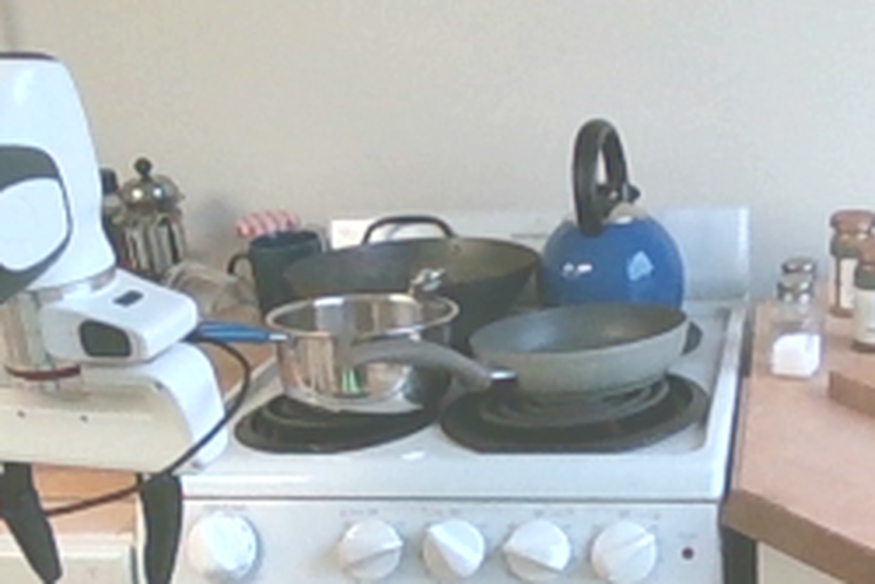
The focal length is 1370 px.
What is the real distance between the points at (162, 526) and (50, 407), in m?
0.103
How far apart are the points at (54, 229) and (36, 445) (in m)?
0.177
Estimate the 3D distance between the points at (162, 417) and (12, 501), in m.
0.153
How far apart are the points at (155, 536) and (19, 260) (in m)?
0.224
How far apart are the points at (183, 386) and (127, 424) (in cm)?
4.8
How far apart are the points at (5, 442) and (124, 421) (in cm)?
9.5
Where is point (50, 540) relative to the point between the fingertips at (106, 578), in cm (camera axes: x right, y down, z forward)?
-3.9, -2.6, 0.3
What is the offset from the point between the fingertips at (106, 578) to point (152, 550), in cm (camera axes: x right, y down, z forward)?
4.2, -2.2, -3.8
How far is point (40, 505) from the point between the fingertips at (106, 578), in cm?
6.6
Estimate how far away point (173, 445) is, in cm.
83.8
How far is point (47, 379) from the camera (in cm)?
83.2
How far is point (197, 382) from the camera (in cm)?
83.8
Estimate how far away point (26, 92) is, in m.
0.758
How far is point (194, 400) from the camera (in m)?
0.834
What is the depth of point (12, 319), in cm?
80.3
